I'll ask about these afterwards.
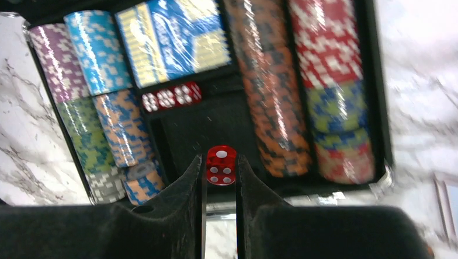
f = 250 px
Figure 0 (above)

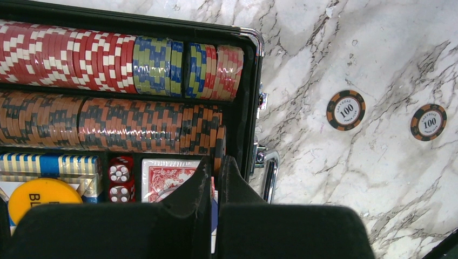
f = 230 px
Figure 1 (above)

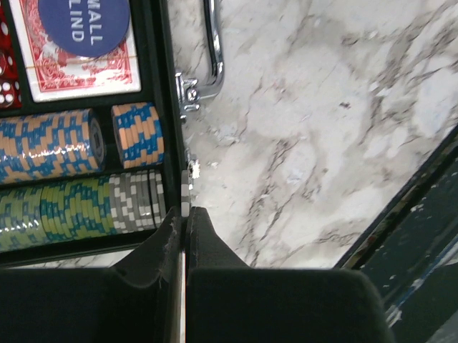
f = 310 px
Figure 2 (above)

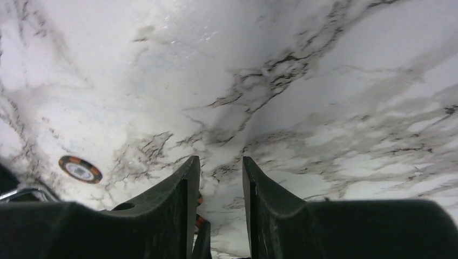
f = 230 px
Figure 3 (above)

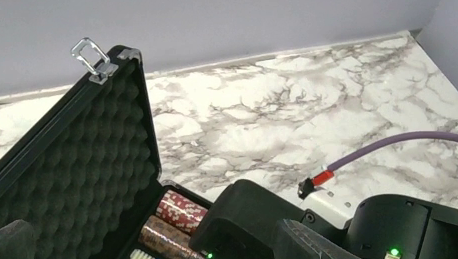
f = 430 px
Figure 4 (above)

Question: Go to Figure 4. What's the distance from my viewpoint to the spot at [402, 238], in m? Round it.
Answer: 0.24 m

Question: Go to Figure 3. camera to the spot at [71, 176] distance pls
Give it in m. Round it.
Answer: 0.23 m

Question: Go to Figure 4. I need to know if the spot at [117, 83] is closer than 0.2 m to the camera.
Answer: no

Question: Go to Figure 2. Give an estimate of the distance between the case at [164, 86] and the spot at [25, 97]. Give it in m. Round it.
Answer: 0.08 m

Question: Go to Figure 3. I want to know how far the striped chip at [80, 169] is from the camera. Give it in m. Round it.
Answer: 0.22 m

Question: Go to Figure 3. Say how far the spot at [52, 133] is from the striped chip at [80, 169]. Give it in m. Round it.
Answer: 0.04 m

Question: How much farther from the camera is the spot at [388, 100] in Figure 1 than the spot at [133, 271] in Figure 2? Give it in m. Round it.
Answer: 0.16 m

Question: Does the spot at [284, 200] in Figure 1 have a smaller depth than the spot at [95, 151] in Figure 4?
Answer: yes

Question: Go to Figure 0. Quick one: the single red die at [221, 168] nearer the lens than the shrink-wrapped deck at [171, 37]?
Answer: yes

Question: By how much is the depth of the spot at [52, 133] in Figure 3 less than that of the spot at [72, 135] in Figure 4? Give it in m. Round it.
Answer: 0.20 m

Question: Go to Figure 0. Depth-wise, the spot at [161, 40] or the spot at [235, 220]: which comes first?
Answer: the spot at [161, 40]

